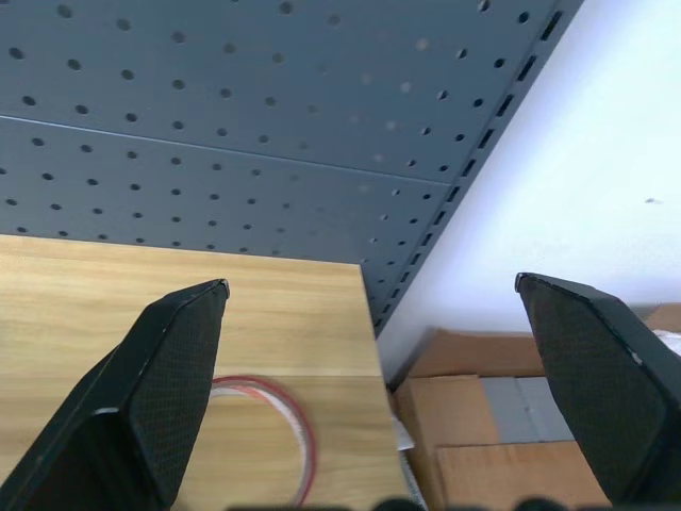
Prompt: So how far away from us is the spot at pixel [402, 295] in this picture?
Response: 15.8 inches

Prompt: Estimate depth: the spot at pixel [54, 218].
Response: 11.0 inches

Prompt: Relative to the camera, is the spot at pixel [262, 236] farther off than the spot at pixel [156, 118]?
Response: yes

